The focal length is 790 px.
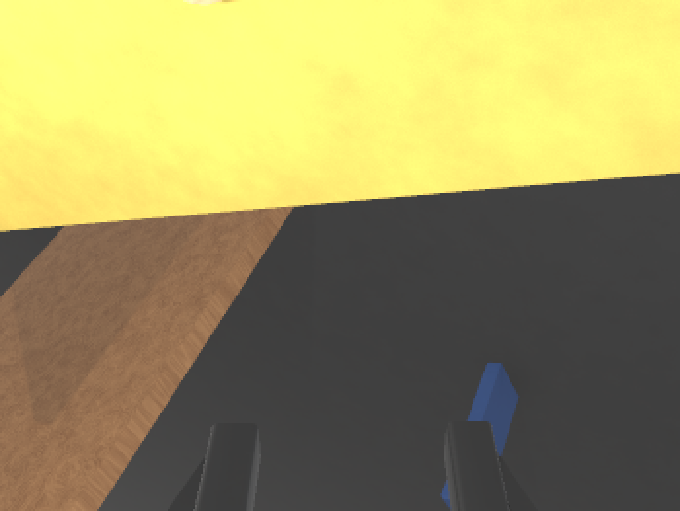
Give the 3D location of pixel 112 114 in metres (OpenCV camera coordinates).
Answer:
(-0.143, -0.090, 0.507)

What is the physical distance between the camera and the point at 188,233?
1.459 meters

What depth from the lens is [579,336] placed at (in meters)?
1.528

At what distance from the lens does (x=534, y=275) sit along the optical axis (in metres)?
1.454

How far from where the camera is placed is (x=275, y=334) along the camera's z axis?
1.997 metres

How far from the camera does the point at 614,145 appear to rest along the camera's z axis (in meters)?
0.367

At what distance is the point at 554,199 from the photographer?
1.298 meters

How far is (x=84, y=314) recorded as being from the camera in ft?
4.618

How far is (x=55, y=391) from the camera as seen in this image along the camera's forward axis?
1.273 metres

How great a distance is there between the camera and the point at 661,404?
62.17 inches

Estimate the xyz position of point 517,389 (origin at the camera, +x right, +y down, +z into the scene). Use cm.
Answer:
(39.3, 29.4, 174.5)
